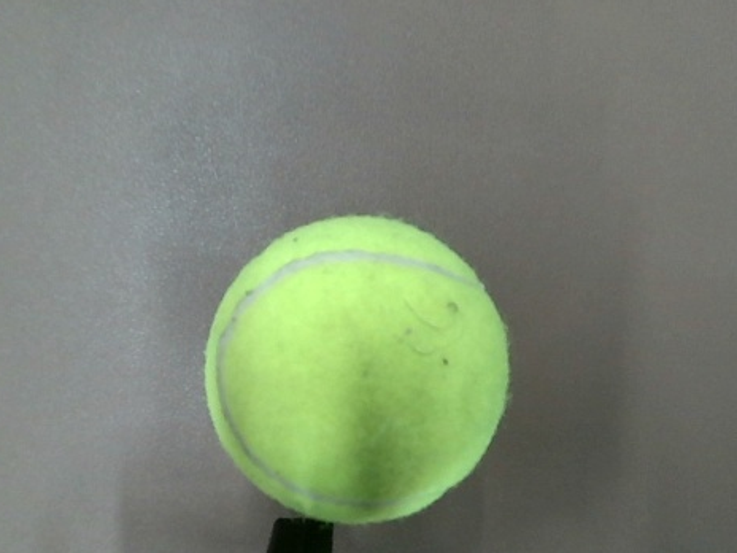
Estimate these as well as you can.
Operator: What's the as-the-crow-flies distance from the surface at (273, 475) to the surface at (451, 18) (inches)? Digits only.
Robot: 4.7
Operator: What's the as-the-crow-flies distance from the surface at (288, 13) to the surface at (256, 309) (inches)? Digits only.
Robot: 3.2
Operator: What's the as-the-crow-flies distance from the surface at (234, 393) to the surface at (32, 272) (inches)? Digits only.
Robot: 2.7
Operator: Which sits closer to the camera, the surface at (32, 272) or the surface at (348, 255), in this frame?
Robot: surface at (348, 255)
Operator: Tell me how far into the scene the surface at (451, 18) sits, measured from the camera. Give it in inches. Digits only.
Robot: 6.4
